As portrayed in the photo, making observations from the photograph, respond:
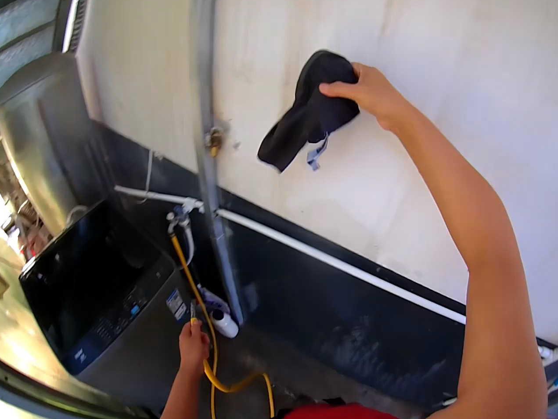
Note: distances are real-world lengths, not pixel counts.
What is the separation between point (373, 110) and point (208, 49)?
0.454 meters

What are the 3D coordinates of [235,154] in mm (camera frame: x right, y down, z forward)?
(-118, -146, 711)

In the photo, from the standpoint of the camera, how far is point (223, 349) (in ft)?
6.900

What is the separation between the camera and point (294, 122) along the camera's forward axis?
0.408 metres

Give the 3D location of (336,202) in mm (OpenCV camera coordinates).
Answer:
(132, -16, 611)

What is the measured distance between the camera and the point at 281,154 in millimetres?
476

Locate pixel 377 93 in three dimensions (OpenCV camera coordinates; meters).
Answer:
(0.124, -0.151, 0.309)

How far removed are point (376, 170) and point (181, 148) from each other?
0.639m

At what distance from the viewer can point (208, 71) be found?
0.590 m

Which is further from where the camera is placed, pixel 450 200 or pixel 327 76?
pixel 327 76

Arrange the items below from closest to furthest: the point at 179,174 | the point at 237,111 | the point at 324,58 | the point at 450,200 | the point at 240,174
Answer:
the point at 450,200
the point at 324,58
the point at 237,111
the point at 240,174
the point at 179,174

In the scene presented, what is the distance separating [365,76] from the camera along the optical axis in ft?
1.094

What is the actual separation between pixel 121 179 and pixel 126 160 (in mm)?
177

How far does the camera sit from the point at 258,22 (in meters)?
0.457

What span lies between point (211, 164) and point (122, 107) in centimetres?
57.4

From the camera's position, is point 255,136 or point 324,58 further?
point 255,136

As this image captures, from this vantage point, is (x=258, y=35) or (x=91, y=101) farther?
(x=91, y=101)

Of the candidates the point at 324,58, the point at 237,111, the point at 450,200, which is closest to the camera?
the point at 450,200

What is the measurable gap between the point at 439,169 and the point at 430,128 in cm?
5.3

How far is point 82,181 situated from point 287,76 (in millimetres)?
977

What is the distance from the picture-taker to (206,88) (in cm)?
62.8

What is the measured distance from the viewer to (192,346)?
504 millimetres

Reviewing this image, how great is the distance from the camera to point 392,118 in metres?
0.314
